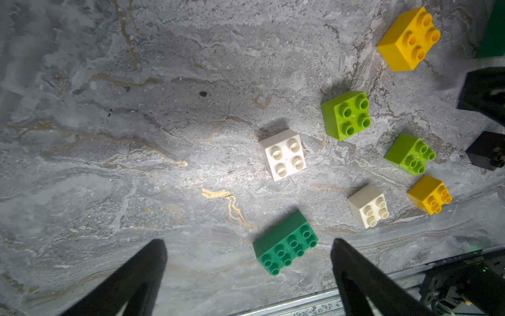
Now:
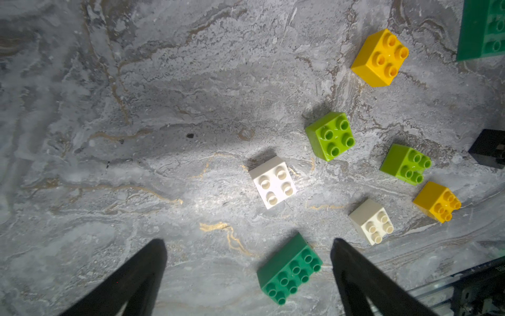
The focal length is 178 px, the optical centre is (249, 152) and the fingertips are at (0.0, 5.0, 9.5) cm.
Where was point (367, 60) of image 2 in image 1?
[397, 39]
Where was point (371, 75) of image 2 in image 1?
[398, 56]
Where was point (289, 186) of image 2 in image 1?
[299, 160]
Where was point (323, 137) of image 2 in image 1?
[342, 114]
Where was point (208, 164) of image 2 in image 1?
[218, 128]
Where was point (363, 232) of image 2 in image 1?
[360, 215]
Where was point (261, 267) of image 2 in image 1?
[258, 239]
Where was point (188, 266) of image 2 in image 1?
[186, 231]
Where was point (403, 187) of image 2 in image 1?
[402, 178]
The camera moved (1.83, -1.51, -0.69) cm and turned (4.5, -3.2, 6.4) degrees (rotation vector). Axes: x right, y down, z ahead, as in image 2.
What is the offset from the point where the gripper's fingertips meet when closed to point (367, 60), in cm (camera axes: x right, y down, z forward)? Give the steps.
Match in image 1: (397, 39)
Lens distortion: small
Corrected for the turn = (397, 39) rotated by (-4.5, 3.2, -6.4) degrees = (394, 37)
Parallax in x = 394 - 367 = 27 px
Pixels from centre = 394 - 249 = 145 px
Depth = (focal length * move right - pixels from centre * move ahead) / parallax = (178 * 1.83 - 145 * (-0.69)) / 27 = (325.74 - (-100.05)) / 27 = 425.79 / 27 = 15.8 cm
Right of the camera ≈ 10.5 cm
Down from the camera ≈ -7.6 cm
Offset = (right, down, depth) - fingertips = (10.5, -7.6, 15.8) - (0.0, 5.0, 9.5) = (10.5, -12.6, 6.3) cm
Would the fingertips close on that exact spot? no
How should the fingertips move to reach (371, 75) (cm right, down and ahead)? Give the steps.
Match in image 1: (398, 56)
Lens distortion: small
Corrected for the turn = (398, 56) rotated by (-4.5, 3.2, -6.4) degrees = (398, 53)
Parallax in x = 398 - 371 = 27 px
Pixels from centre = 398 - 249 = 149 px
Depth = (focal length * move right - pixels from centre * move ahead) / parallax = (178 * 1.83 - 149 * (-0.69)) / 27 = (325.74 - (-102.81)) / 27 = 428.55 / 27 = 15.9 cm
Right of the camera ≈ 11.0 cm
Down from the camera ≈ -6.4 cm
Offset = (right, down, depth) - fingertips = (11.0, -6.4, 15.9) - (0.0, 5.0, 9.5) = (11.0, -11.4, 6.4) cm
Would the fingertips close on that exact spot? no
